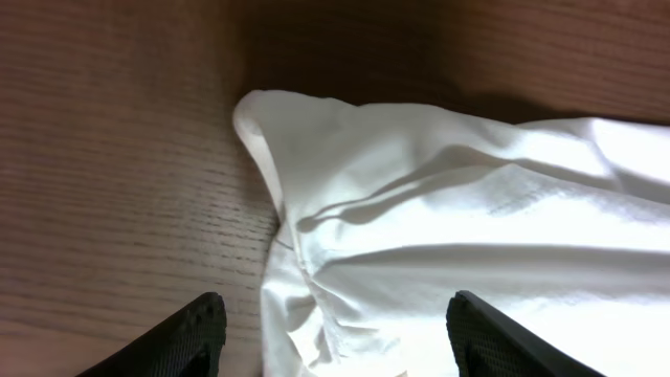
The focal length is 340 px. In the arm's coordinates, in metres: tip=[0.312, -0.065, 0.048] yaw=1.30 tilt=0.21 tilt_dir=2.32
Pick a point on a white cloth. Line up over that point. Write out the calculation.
White cloth: at (438, 202)
Spot straight below the gripper: (324, 248)
Gap right in the image ≈ 0.045 m
Gap up in the image ≈ 0.016 m
Image right, in the arm's axes = (cos(yaw), sin(yaw)) = (cos(1.30), sin(1.30)) = (0.267, 0.964)
Image up, in the arm's axes = (-sin(yaw), cos(yaw)) = (-0.964, 0.267)
Move = gap right * image right + gap up * image up = 0.045 * (0.267, 0.964) + 0.016 * (-0.964, 0.267) = (-0.003, 0.048) m
Target = tip + move = (0.312, -0.065) + (-0.003, 0.048) = (0.309, -0.017) m
Length of the move = sqrt((-0.003)^2 + 0.048^2) = 0.048 m
Lined up before the move (within 0.02 m)? 0.048 >= 0.02, so no
